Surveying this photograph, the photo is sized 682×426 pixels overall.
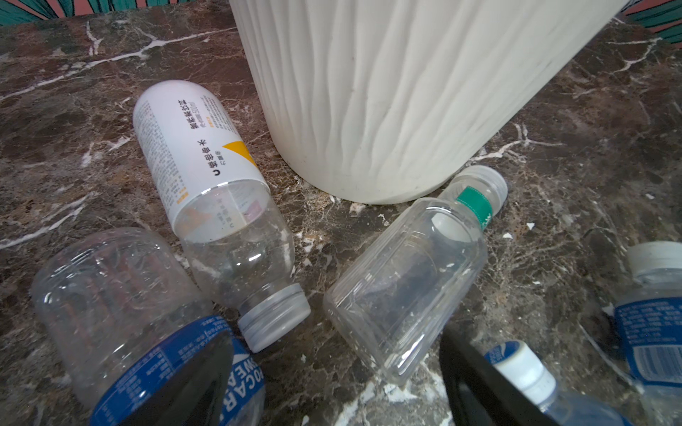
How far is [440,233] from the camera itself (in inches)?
6.03

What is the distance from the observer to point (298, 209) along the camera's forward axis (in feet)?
0.700

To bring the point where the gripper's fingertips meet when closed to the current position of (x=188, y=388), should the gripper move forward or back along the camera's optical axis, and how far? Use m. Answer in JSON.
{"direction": "back", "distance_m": 0.027}

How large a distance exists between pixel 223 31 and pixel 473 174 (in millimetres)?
349

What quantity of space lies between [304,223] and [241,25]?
0.135 metres

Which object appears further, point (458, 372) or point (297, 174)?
point (297, 174)

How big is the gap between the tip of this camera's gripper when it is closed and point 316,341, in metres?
0.085

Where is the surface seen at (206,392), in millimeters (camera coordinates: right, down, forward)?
(-41, 57, 78)

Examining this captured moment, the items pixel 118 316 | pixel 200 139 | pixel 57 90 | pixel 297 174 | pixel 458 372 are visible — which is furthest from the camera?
pixel 57 90

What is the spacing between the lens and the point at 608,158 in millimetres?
267

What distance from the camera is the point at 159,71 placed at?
0.278 meters

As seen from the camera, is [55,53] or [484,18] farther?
[55,53]

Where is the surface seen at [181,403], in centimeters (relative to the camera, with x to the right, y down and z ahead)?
(-4.1, 5.0, 6.4)

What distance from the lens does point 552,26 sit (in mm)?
90

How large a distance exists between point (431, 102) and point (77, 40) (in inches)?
16.70

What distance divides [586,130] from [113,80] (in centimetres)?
55.0

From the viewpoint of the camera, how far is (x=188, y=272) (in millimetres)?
182

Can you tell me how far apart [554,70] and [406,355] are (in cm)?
15.6

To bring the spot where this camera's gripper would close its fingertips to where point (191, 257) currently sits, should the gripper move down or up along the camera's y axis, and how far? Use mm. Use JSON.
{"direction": "up", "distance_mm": 22}

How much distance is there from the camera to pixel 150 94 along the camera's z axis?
0.547 feet

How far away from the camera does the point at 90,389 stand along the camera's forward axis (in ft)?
0.339

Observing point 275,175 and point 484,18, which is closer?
point 484,18

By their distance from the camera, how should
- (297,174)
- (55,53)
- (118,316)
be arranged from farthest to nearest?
(55,53) → (297,174) → (118,316)

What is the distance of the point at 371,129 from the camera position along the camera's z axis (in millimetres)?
136

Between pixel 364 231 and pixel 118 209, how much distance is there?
8.23 inches

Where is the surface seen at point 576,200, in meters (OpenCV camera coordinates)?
(0.243, -0.005, 0.239)

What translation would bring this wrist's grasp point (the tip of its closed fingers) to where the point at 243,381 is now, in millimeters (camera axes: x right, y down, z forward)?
(-44, 30, 24)
